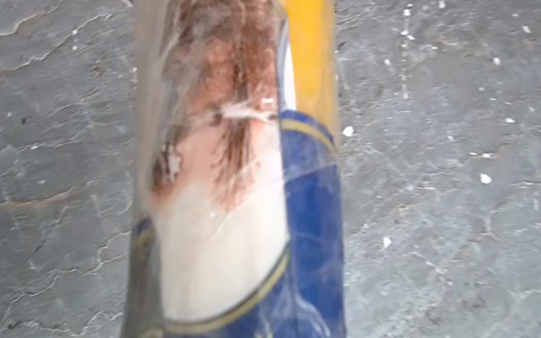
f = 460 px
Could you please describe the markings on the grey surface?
The grey surface has thin, crack-like lines and scattered white specks.
For this image, determine the depth of pixel [226, 36]. Measure in cm. Format: JSON
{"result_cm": 7.5}
Depth of the point at [237, 137] from the viewer? Measure in cm. Format: JSON
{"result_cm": 6.9}
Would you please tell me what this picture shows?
The picture shows a blurry, shiny plastic-wrapped packet in blue, yellow, white and brown, seen against a grey, stone-like surface.
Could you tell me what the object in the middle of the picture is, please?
It is a packet with a clear, shiny plastic wrapping.
